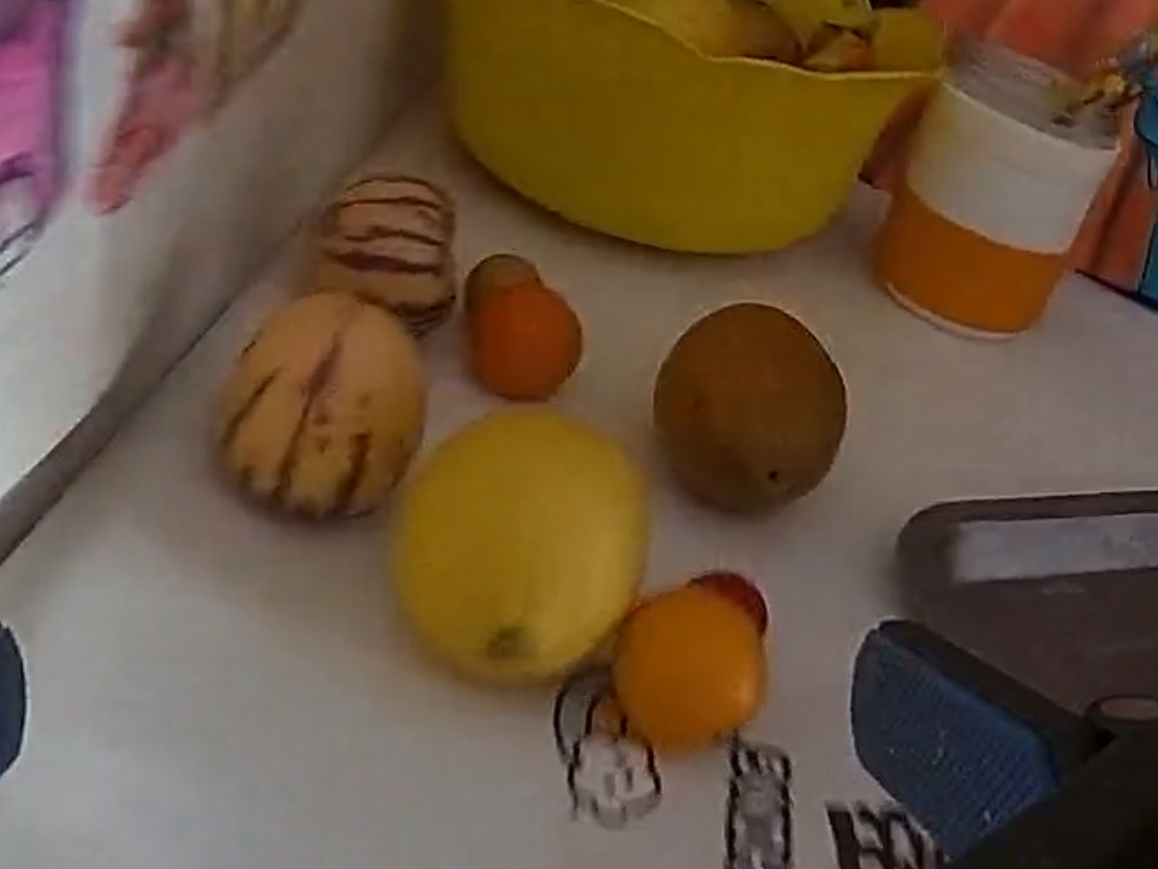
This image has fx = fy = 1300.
Question: Suppose the robot picks up the brown round fruit seen at (748, 407), then the big yellow fruit seen at (517, 549). Which way does its hand move between the picks, right or left?
a) left
b) right
Answer: a

Question: To push the brown round fruit seen at (748, 407) away from the big yellow fruit seen at (517, 549), should I put my hand on the left or right side of the brown round fruit seen at (748, 407), as seen from the camera?
a) right
b) left
Answer: b

Question: If you convert top-origin pixel y to y-up coordinates using y' = height - y, which has the smaller y', the big yellow fruit seen at (517, 549) or the brown round fruit seen at (748, 407)?
a) the big yellow fruit
b) the brown round fruit
Answer: a

